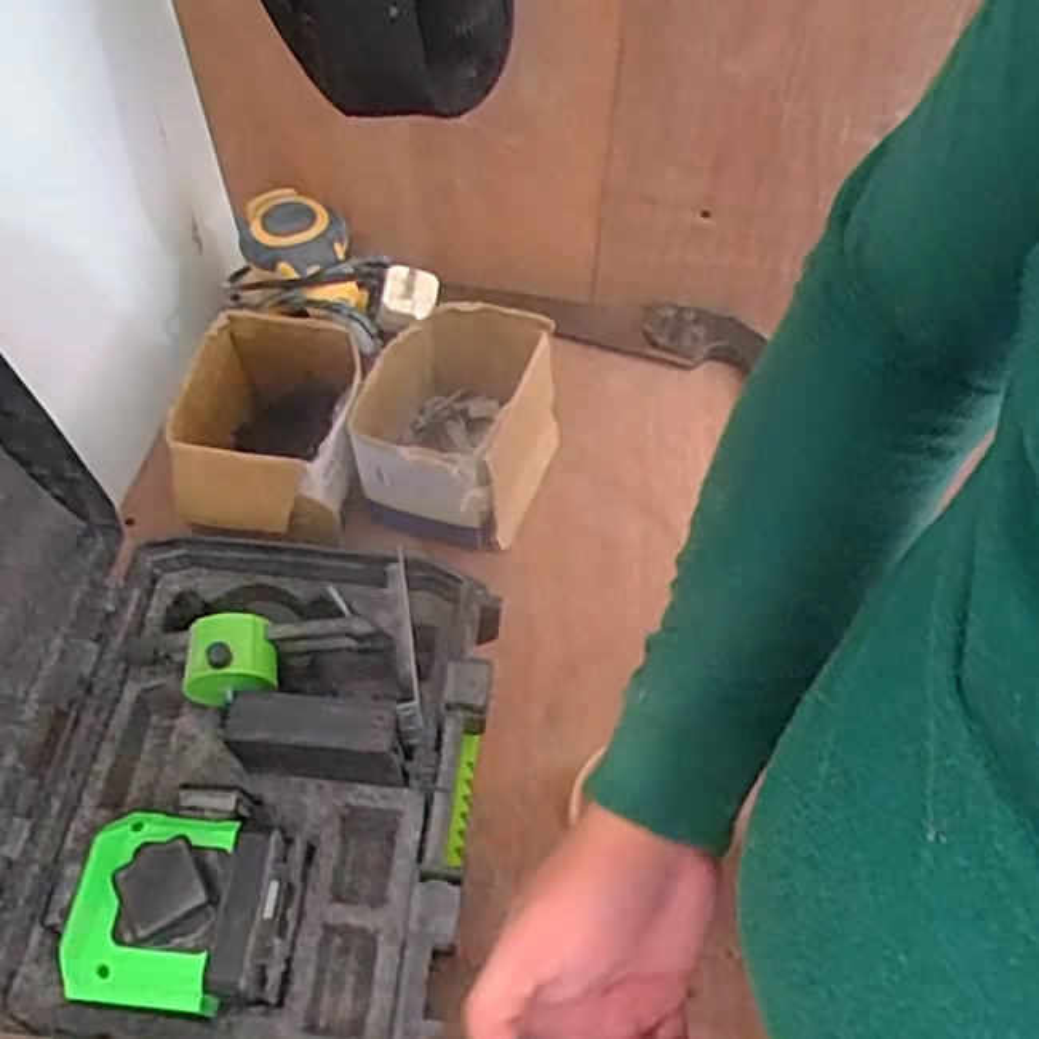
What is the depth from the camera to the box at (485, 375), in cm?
67.5
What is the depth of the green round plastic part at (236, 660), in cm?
53.9
